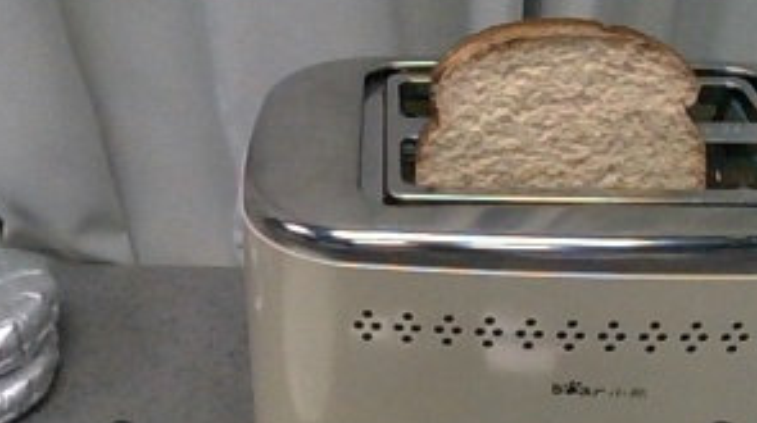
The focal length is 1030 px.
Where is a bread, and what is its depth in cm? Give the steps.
Location: (558, 111)
Edges: (432, 107), (694, 107)
Apparent size = 694 - 432 = 262 px
Real size: about 9.1 cm
Distance from the camera = focal length * real size / apparent size = 1030 * 9.1 / 262 = 35.8 cm
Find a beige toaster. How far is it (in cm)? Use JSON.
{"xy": [601, 360], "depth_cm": 34.0}
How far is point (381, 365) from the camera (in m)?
0.351
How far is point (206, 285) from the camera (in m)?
0.623
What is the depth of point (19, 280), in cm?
54.5
